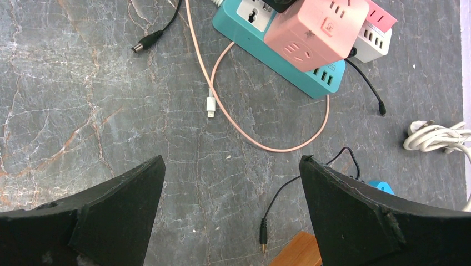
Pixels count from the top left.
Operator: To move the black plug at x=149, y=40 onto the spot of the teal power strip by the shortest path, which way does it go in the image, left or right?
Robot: right
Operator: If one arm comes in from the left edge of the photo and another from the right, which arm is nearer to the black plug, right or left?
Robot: left
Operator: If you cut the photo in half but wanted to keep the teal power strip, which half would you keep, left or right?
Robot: right
